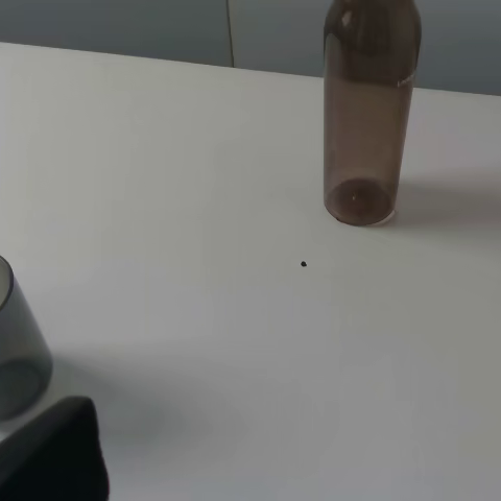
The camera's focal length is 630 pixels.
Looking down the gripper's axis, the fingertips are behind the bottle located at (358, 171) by 39.7cm.
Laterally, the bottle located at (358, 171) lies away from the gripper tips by 3.5cm right.
